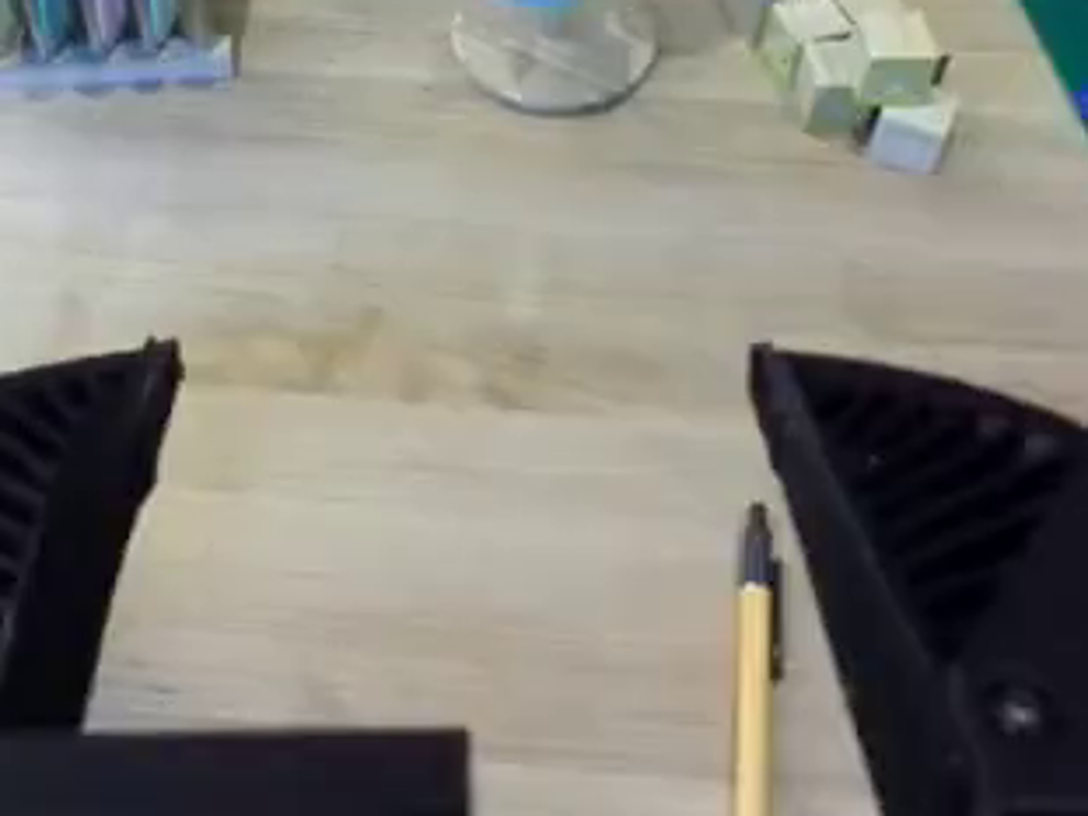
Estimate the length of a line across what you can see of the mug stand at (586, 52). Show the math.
Real size ≈ 9.7 cm
Opposite edges: (462, 68), (657, 44)
Apparent size = √((657 − 462)² + (68 − 44)²) = 196 px
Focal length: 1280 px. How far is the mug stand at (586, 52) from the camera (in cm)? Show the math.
Depth = focal length × real size / apparent size = 1280 × 9.7 / 196 = 63.3 cm
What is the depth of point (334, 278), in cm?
55.6
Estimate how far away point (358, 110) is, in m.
0.619
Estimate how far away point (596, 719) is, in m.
0.437
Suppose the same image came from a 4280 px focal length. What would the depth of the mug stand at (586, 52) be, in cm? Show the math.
Depth = focal length × real size / apparent size = 4280 × 9.7 / 196 = 211.8 cm
